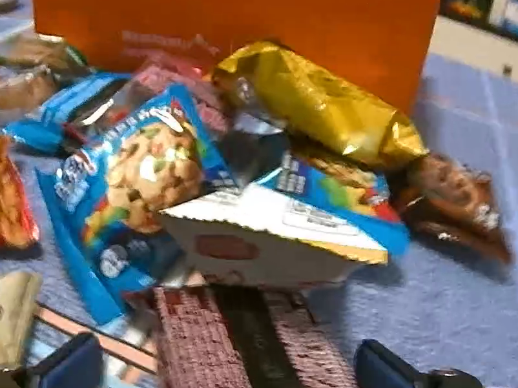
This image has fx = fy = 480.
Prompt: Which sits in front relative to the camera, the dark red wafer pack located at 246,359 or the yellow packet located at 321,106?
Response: the dark red wafer pack

